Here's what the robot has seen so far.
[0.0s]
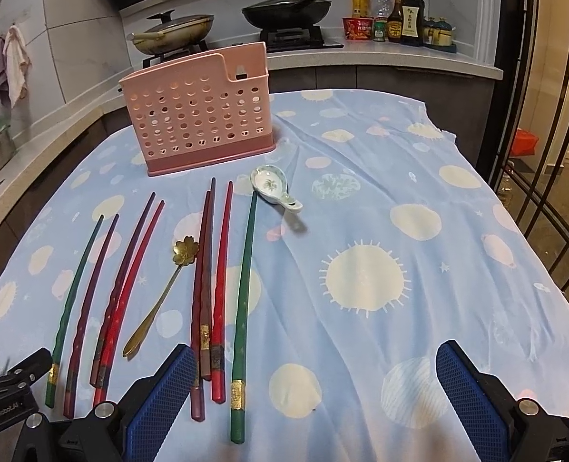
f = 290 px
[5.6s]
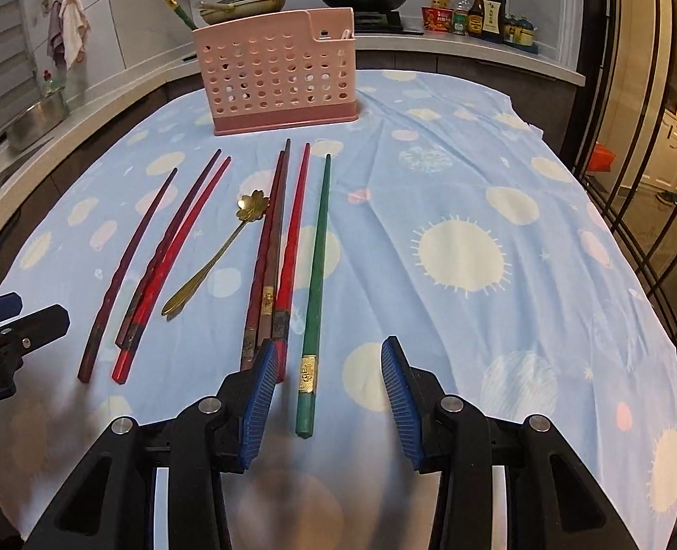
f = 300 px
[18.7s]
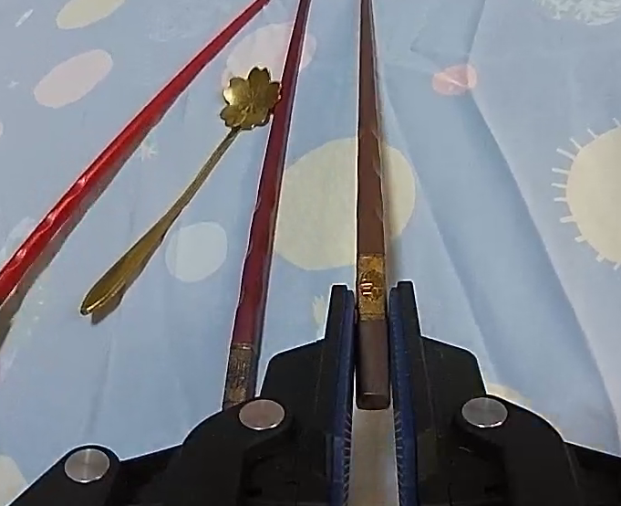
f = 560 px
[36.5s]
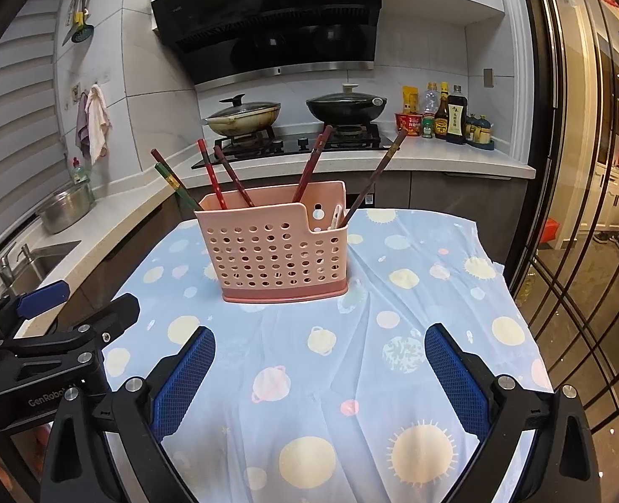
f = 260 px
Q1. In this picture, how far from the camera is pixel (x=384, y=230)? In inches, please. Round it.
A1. 19in

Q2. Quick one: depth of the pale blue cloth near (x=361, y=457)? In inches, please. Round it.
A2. 7in

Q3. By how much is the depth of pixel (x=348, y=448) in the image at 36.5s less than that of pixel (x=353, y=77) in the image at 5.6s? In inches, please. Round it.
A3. 4in

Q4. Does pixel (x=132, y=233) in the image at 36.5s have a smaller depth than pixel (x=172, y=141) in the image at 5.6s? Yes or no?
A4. no

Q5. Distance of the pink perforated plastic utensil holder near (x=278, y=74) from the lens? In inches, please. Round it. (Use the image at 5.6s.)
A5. 11in

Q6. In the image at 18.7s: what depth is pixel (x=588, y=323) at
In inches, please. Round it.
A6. 6in

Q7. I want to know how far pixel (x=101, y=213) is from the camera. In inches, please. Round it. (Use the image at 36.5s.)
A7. 26in

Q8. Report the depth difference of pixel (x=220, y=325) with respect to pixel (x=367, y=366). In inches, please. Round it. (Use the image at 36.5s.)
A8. 3in

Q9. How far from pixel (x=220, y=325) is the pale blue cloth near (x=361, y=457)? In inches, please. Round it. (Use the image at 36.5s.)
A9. 9in

